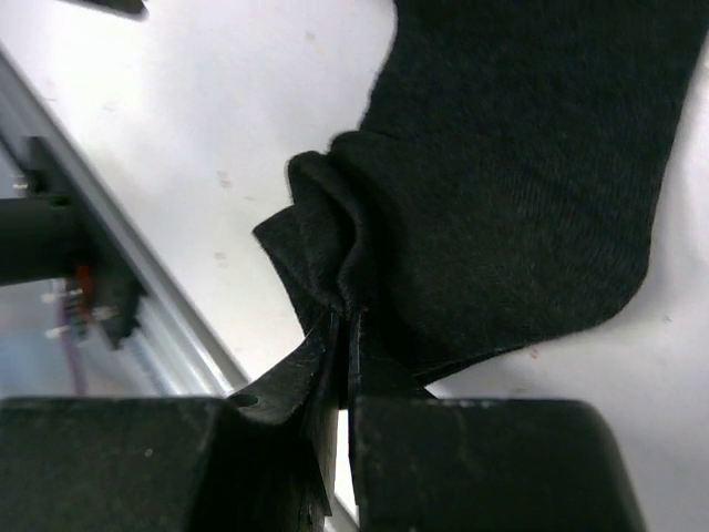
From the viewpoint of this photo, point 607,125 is 4.2 inches away.
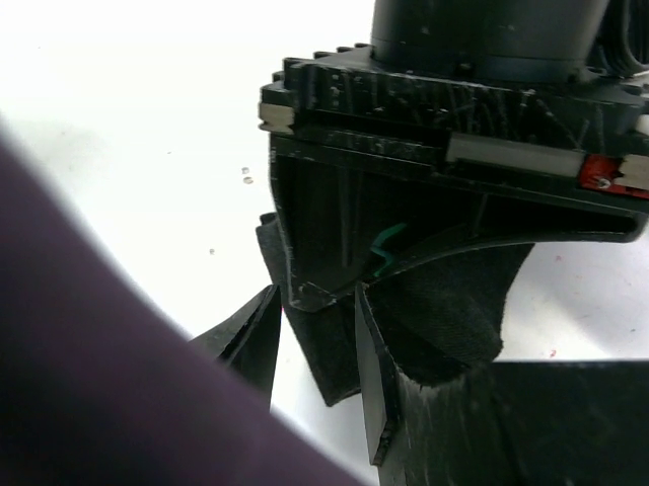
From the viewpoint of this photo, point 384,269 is 5.5 inches away.
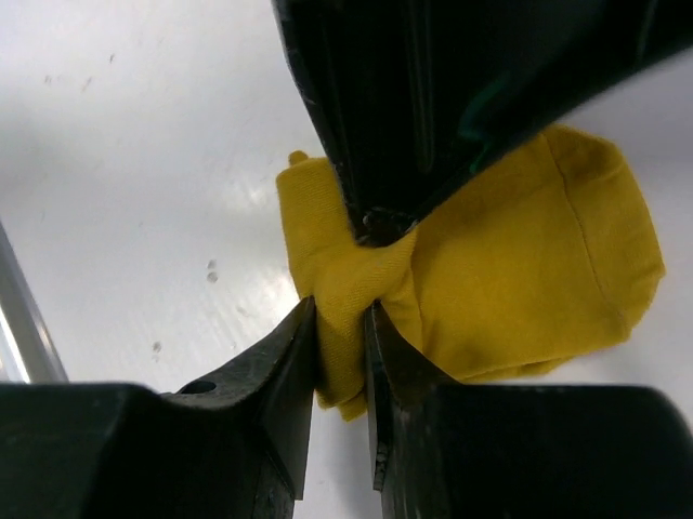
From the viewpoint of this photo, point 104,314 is 7.4 inches away.
